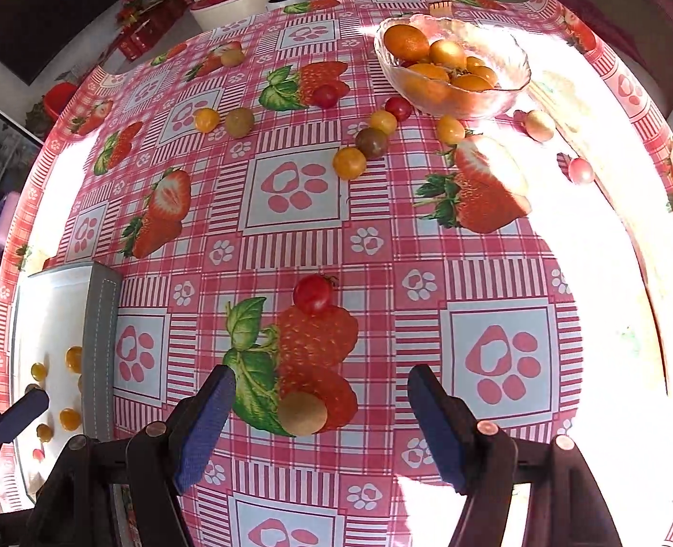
depth from camera for the tan-green tomato @ (x=302, y=413)
Use mm. No need to be exact. Don't use digits.
One hundred thirty-five millimetres
Depth reading at the point at (x=412, y=109)? Use mm. No need to be exact. Don't use digits.
Two hundred four millimetres
Am I right that the pink checked strawberry cloth @ (x=299, y=192) is closer to the camera than the red tomato @ (x=312, y=294), or not? Return a boolean.
False
depth from camera for the point at (x=91, y=358)
Use mm. No need to be exact. Don't use digits.
One hundred fifty-nine millimetres
Judging from the image, how far is the pink checked strawberry cloth @ (x=299, y=192) from the red tomato @ (x=312, y=294)? Use mm. No need to be exact. Don't use digits.
Seventy-nine millimetres
Verify: the point at (x=237, y=68) has smaller depth from the camera than the point at (x=324, y=299). Return a boolean.
False
